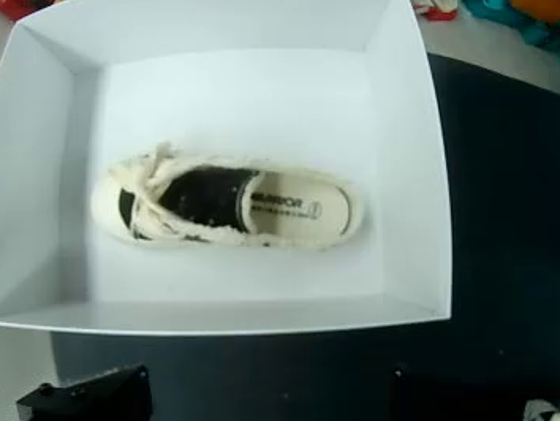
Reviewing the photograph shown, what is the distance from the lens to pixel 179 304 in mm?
315

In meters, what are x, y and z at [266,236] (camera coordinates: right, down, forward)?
(-0.011, 0.021, 0.267)

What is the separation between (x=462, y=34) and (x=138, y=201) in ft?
5.578

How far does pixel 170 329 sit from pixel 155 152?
15.8 cm

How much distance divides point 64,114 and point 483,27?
1.857 m

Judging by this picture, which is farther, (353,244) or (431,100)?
(353,244)

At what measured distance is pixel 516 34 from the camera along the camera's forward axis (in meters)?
1.336

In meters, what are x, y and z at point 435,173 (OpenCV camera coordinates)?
(0.115, -0.030, 0.229)

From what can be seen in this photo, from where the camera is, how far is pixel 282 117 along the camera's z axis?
14.06 inches

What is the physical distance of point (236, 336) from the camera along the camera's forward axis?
32.7cm

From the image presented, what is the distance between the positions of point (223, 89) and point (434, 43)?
136.8cm

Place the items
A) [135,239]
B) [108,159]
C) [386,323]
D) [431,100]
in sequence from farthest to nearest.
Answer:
[108,159]
[135,239]
[431,100]
[386,323]

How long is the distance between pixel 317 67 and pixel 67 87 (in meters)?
0.307

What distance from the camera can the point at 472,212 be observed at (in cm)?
35.9

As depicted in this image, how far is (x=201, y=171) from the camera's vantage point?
289 millimetres

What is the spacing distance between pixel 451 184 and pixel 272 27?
0.882 feet

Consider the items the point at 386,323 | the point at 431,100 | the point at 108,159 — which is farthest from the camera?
the point at 108,159

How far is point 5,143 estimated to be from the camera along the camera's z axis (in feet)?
0.776

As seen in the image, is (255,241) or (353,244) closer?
(255,241)

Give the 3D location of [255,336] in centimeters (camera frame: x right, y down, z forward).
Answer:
(-2.5, 13.0, 32.8)

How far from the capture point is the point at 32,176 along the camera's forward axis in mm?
282

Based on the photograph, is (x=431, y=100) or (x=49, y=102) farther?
(x=49, y=102)

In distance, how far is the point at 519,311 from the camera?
347 millimetres
